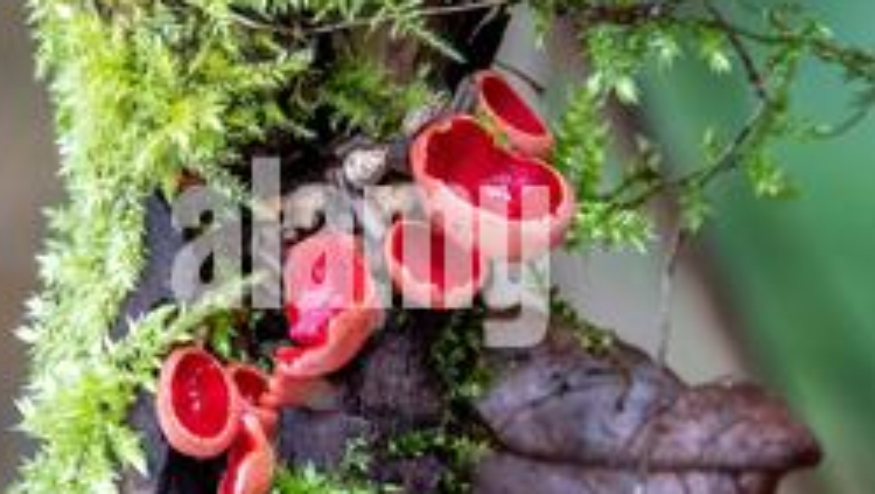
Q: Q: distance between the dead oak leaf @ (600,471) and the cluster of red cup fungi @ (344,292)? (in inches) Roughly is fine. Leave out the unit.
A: 4
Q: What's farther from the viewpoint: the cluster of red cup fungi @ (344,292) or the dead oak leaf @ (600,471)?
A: dead oak leaf
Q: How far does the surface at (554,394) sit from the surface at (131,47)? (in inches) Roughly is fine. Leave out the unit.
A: 4
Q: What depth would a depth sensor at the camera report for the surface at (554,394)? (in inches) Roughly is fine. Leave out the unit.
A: 19
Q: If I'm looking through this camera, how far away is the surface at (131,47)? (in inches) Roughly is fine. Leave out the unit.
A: 16
